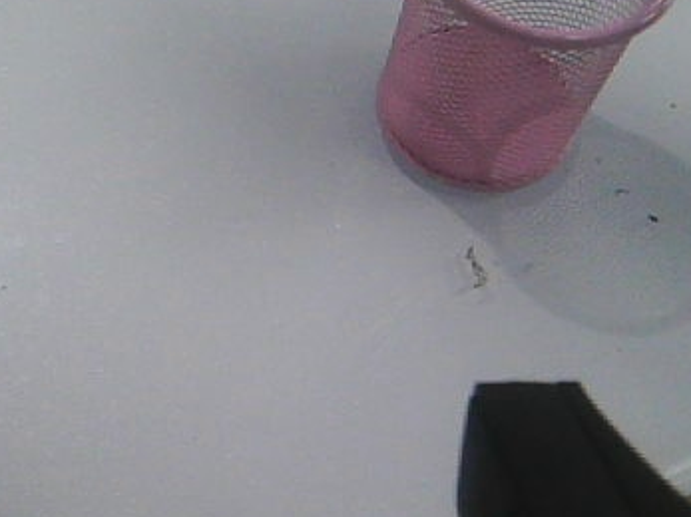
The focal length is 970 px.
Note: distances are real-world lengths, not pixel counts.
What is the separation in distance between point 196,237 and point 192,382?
5.8 cm

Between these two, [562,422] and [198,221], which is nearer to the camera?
[562,422]

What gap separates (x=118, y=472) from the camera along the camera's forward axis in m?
0.33

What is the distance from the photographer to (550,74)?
0.33 meters

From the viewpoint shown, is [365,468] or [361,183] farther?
[361,183]

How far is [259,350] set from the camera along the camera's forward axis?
1.156 feet

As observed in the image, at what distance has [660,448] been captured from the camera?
35.7 centimetres

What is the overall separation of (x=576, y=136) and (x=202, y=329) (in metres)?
0.17

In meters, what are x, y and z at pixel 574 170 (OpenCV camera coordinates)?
(0.091, -0.036, 0.403)

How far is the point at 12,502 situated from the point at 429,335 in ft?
0.51

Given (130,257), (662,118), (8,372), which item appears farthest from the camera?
(662,118)

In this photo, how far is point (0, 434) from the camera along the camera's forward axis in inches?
12.85

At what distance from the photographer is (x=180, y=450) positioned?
0.33m

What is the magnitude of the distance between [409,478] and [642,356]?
3.88 inches

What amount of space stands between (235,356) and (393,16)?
0.17 metres

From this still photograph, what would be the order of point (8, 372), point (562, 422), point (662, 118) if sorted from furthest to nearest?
point (662, 118) → point (8, 372) → point (562, 422)

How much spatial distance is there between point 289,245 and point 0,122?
12.8 centimetres

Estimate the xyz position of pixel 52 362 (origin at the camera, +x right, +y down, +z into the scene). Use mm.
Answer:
(-104, 37, 340)

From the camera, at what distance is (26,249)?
35.8cm

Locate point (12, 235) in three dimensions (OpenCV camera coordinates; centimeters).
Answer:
(-12.6, -0.8, 36.0)

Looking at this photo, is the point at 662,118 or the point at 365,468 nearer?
the point at 365,468

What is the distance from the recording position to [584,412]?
0.344 ft

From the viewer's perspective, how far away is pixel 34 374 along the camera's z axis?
1.107ft
